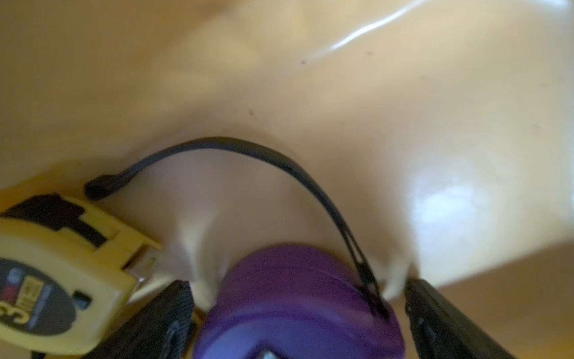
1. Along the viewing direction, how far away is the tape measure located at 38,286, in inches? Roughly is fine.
Close to 3 inches.
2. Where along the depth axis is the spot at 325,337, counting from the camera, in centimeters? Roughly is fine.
Roughly 7 centimeters.
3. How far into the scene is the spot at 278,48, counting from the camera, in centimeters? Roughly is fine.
Maybe 7 centimeters.
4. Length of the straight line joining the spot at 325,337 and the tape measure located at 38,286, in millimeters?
My estimate is 92 millimeters.
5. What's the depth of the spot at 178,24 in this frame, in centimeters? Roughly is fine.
I'd say 7 centimeters.
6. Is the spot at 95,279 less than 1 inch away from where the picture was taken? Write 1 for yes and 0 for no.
0
